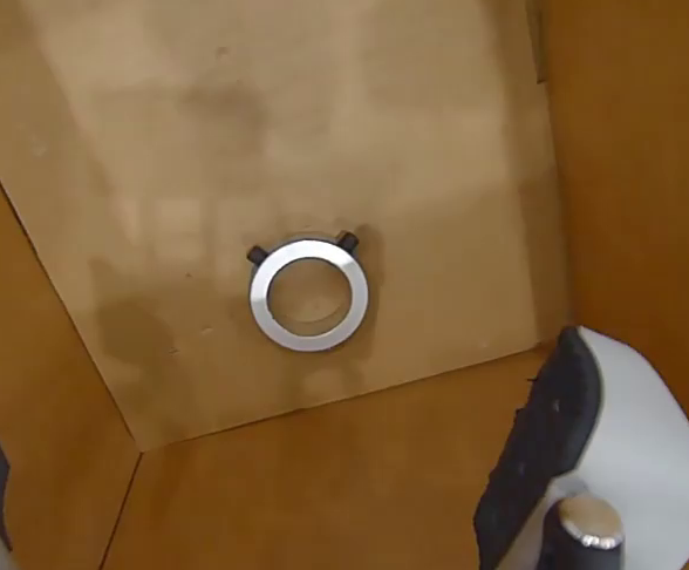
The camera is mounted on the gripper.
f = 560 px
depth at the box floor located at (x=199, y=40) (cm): 21.2
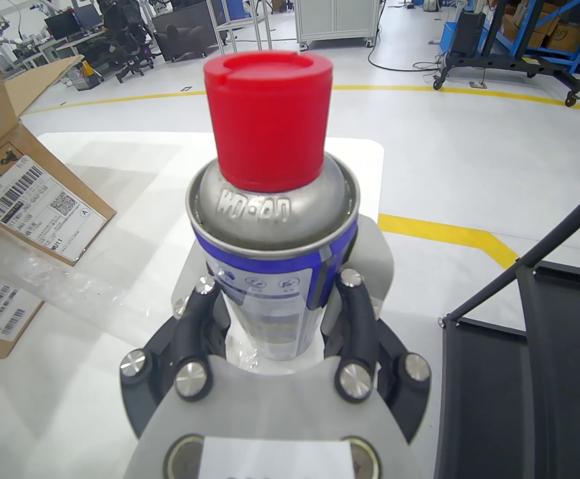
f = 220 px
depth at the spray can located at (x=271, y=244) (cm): 6.3
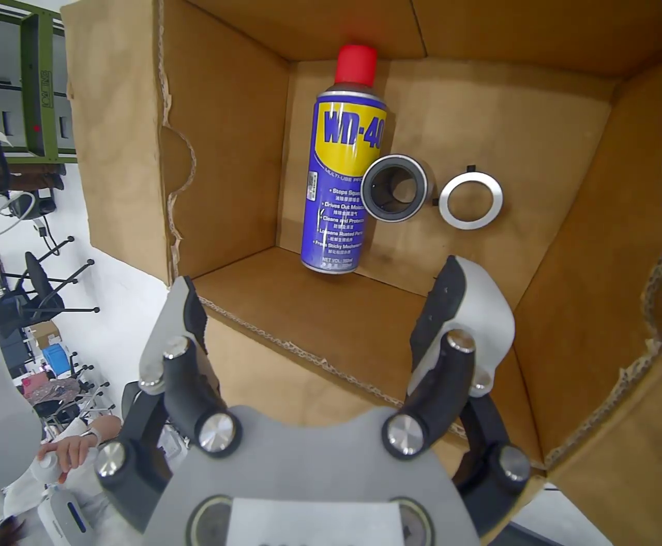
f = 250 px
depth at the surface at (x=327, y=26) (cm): 17.7
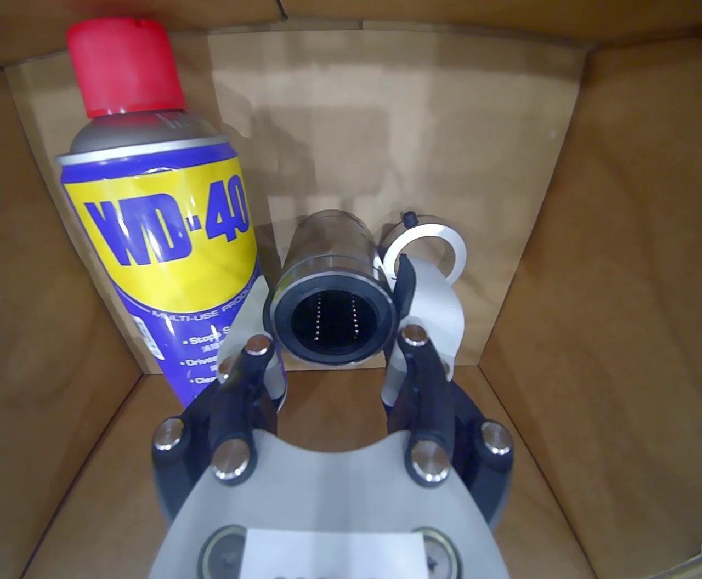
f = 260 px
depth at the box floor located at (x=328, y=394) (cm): 18.4
